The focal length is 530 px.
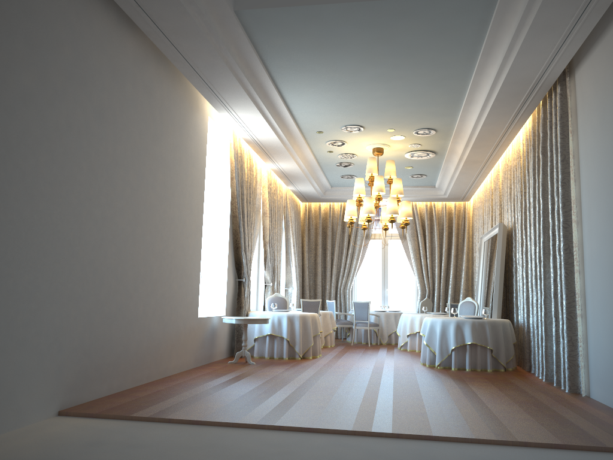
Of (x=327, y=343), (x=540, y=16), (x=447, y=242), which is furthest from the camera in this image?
(x=447, y=242)

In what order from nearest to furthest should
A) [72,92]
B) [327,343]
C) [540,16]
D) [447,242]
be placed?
[72,92], [540,16], [327,343], [447,242]

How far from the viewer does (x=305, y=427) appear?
4.51 meters

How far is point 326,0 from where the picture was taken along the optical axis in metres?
5.87

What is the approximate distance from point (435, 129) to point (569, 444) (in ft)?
22.3

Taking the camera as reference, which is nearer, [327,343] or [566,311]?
[566,311]

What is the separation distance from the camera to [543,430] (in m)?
4.60

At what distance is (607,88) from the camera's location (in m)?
5.88

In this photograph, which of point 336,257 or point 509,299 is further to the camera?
point 336,257

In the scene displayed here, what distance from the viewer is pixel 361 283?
2252 cm

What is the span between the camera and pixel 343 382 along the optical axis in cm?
709

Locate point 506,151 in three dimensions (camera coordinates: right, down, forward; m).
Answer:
(4.04, -1.58, 10.74)

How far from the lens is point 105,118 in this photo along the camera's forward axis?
18.6 feet

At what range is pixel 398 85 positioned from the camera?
802cm

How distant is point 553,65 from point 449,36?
1371mm

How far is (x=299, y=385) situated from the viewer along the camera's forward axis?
6.75m

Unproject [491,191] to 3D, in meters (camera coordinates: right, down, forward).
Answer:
(4.30, -0.88, 12.32)

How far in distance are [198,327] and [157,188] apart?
254 cm

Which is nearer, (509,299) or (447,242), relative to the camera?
(509,299)

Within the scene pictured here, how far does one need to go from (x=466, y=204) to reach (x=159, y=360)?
11.1 metres

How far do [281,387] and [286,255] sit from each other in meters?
8.20

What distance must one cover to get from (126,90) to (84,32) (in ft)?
3.00

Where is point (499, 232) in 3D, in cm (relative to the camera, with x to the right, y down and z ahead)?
(363, 4, 999)
